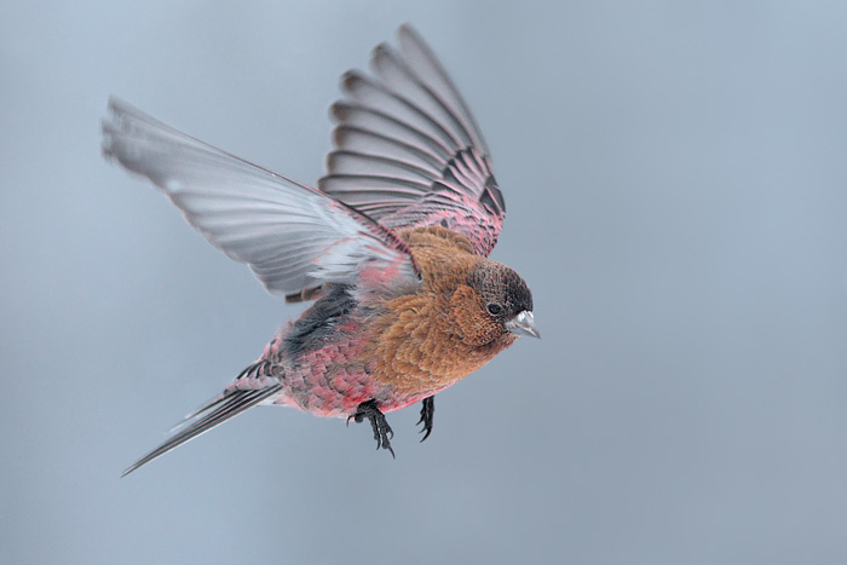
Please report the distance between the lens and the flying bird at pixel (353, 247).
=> 408 mm
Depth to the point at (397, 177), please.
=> 519 mm
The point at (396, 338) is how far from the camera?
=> 417 mm
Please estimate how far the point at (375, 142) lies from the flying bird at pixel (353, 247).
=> 112 mm
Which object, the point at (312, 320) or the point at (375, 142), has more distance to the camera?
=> The point at (375, 142)
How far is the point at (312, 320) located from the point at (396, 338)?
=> 35 mm
